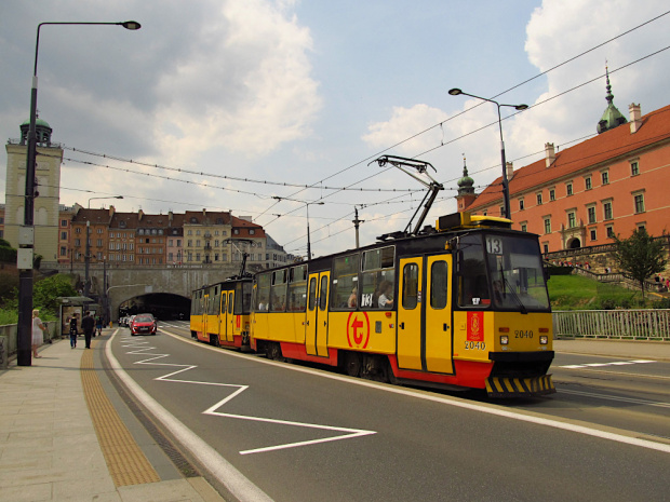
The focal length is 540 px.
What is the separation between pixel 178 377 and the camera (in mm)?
13664

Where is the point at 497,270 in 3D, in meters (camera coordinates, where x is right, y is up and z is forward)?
(2.79, -0.33, 9.20)

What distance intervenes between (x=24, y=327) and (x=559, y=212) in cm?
6698

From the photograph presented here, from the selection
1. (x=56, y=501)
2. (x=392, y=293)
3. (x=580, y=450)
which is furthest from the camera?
(x=392, y=293)

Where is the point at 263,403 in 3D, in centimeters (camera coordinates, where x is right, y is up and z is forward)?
(-124, -262, 926)

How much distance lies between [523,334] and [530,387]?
0.91 m

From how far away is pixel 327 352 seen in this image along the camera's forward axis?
13586mm

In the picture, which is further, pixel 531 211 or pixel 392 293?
pixel 531 211

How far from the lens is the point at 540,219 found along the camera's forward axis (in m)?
73.8

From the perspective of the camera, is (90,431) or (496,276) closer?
(90,431)

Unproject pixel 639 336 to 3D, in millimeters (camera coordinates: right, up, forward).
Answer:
(12427, -3488, 21953)

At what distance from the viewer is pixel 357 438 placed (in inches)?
258

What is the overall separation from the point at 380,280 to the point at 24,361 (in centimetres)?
1122

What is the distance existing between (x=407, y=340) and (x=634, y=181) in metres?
57.7

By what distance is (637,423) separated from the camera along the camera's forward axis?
721 cm

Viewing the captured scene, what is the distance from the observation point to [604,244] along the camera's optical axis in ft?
185

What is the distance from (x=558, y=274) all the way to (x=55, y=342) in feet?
144

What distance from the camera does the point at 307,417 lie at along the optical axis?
7.93 meters

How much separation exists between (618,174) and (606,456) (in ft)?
207

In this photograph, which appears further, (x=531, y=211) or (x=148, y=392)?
(x=531, y=211)

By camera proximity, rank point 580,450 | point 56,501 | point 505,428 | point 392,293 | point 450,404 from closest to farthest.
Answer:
point 56,501
point 580,450
point 505,428
point 450,404
point 392,293

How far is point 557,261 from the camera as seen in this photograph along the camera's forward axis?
6144cm

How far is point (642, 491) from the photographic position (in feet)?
14.6
